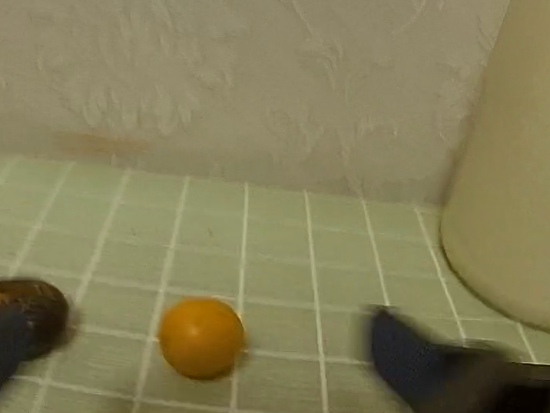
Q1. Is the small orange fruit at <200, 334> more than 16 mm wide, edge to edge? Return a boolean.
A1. True

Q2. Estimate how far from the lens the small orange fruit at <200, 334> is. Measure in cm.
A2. 21.7 cm.

